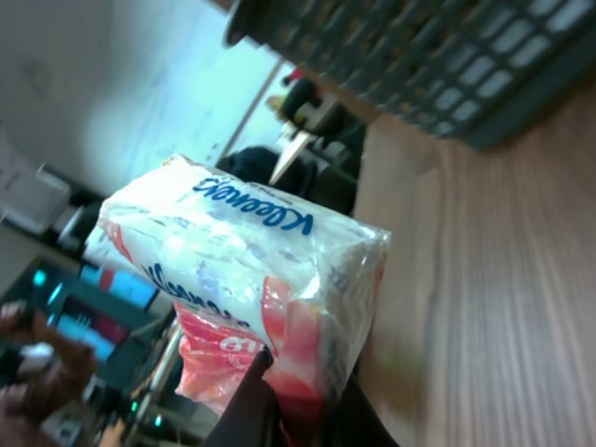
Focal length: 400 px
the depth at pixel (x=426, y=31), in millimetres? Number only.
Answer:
335
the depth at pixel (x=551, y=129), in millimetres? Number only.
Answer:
343
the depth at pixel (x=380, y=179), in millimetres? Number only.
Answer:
637
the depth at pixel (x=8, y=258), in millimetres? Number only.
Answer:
3388
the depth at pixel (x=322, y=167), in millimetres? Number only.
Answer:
2482
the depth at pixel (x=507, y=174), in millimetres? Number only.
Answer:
366
